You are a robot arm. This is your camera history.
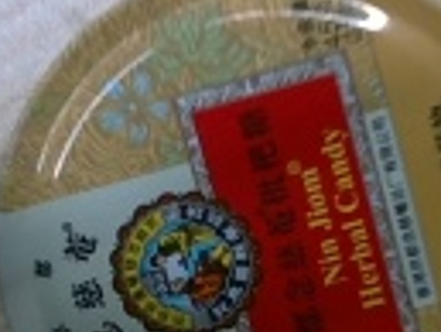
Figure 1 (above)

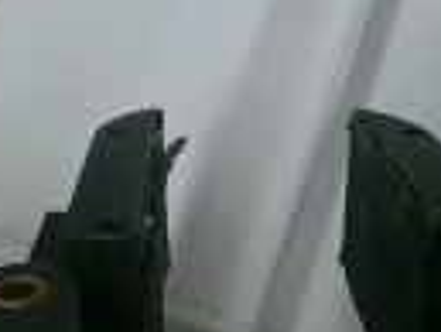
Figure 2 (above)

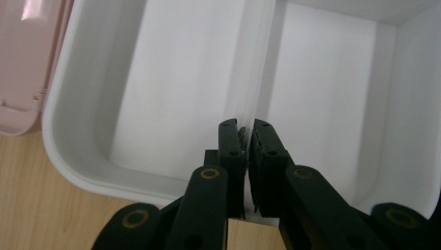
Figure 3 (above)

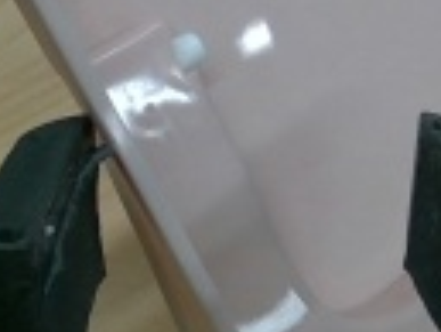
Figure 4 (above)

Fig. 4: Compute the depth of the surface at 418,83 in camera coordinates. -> Roughly 17.6 centimeters from the viewpoint.
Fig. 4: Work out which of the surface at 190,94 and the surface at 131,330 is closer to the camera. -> Looks like the surface at 190,94.
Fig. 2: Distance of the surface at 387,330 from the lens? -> 8.8 centimeters, roughly.
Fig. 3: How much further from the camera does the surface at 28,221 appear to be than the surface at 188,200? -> 25.2 centimeters behind.
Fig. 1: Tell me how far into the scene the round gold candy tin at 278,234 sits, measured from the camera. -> Close to 9.1 centimeters.
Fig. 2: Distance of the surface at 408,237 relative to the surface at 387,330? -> About 1.3 centimeters apart.
